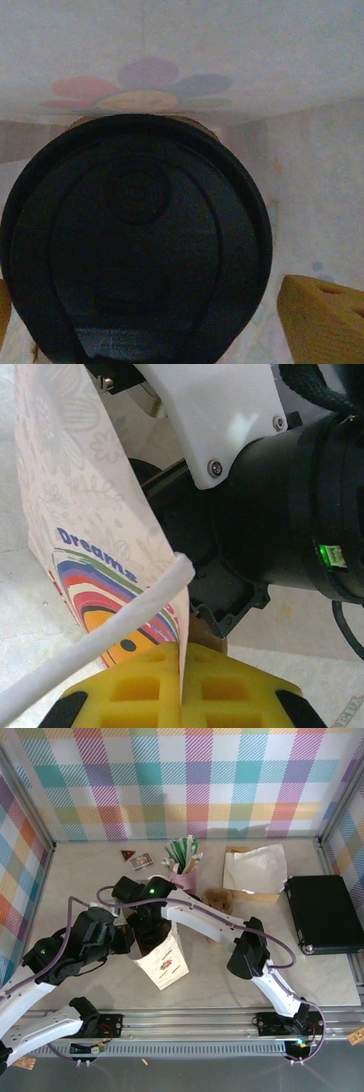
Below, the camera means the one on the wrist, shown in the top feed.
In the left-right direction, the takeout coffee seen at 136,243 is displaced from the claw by 0.002m to the left.
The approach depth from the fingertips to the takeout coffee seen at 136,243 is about 0.007m.
